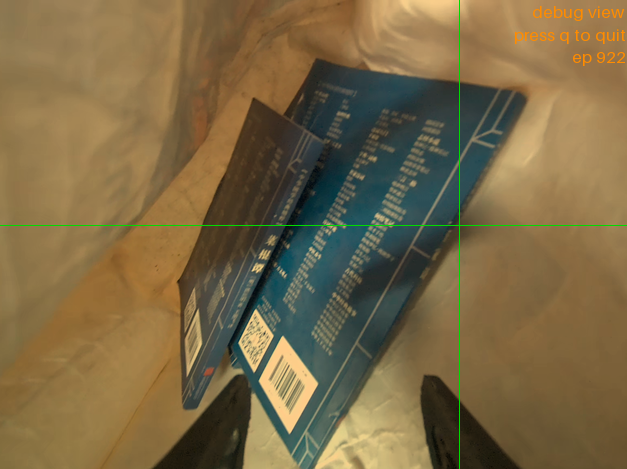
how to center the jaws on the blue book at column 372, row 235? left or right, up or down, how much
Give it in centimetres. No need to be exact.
2 centimeters to the right and 2 centimeters up
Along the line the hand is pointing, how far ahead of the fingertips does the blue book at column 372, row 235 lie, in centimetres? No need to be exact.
~7 centimeters
